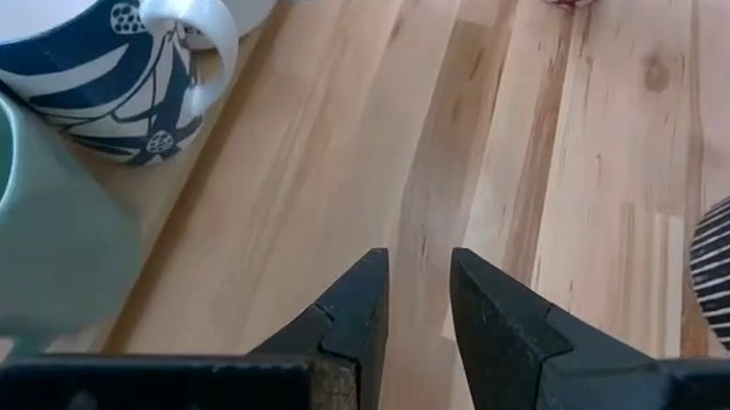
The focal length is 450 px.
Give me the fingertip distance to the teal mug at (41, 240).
Approx. 13.0 centimeters
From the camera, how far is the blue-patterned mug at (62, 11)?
Approx. 14.8 centimeters
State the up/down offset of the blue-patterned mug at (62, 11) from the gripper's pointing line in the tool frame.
Up 6.2 centimeters
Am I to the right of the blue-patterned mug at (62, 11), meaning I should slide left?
Yes
